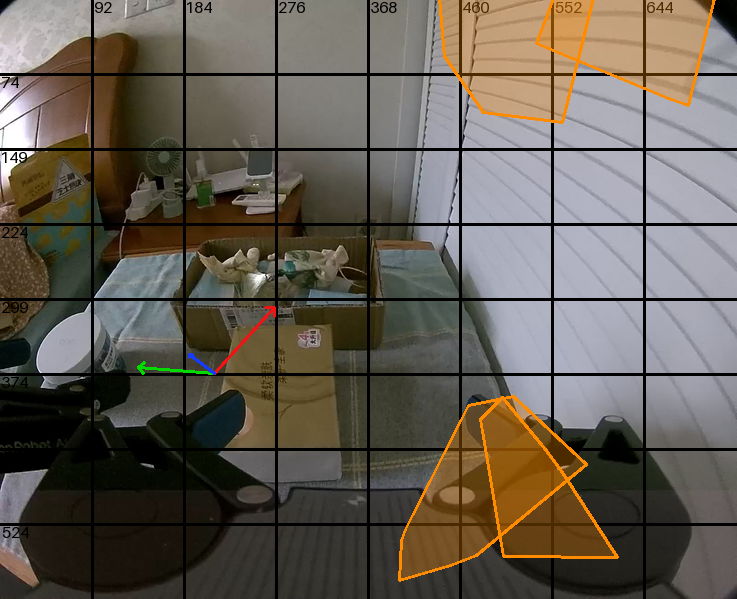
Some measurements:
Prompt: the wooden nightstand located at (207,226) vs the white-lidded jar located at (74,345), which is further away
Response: wooden nightstand

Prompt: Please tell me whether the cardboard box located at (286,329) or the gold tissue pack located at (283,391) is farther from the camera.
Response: cardboard box

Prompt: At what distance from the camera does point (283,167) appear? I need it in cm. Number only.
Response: 92.7

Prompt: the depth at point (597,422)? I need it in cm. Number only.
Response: 20.4

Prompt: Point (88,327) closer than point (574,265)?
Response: no

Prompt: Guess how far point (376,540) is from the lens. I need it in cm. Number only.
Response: 4.4

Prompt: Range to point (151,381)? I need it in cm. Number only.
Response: 33.4

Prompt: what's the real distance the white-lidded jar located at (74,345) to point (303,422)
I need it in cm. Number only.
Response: 26.9

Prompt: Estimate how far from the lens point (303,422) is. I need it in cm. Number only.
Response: 24.6

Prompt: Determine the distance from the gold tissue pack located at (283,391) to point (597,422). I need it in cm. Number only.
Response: 24.6

